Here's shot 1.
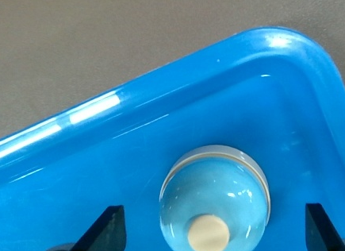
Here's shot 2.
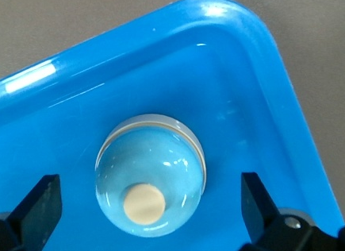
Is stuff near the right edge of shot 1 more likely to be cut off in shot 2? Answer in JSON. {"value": "no"}
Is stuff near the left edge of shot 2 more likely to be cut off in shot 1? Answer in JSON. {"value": "no"}
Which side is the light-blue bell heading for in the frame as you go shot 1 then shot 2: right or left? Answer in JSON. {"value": "left"}
